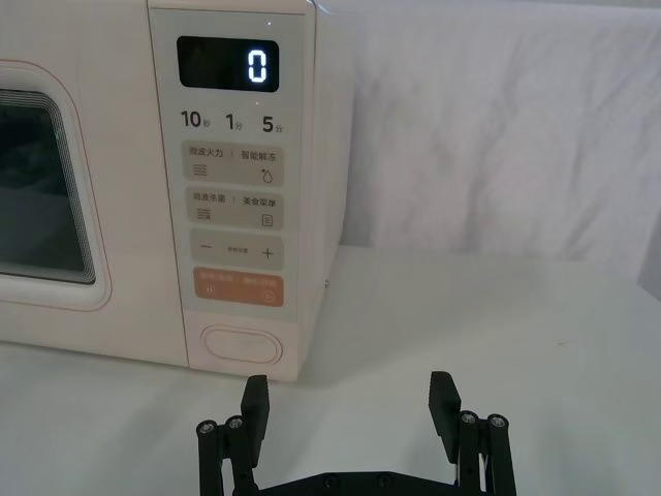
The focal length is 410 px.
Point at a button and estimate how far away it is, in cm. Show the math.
Position in the image: (212, 247)
Opposite edges: (191, 244), (283, 254)
Size in the image = √((283 − 191)² + (254 − 244)²) = 93 px
Physical size ≈ 5.8 cm
Distance from the camera = focal length × physical size / size in the image = 410 × 5.8 / 93 = 25.6 cm
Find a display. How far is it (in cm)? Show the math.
Position in the image: (212, 62)
Opposite edges: (179, 61), (278, 66)
Size in the image = √((278 − 179)² + (66 − 61)²) = 99 px
Physical size ≈ 5.2 cm
Distance from the camera = focal length × physical size / size in the image = 410 × 5.2 / 99 = 21.5 cm
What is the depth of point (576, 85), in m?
0.512
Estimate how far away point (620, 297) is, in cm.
45.7
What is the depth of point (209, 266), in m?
0.256
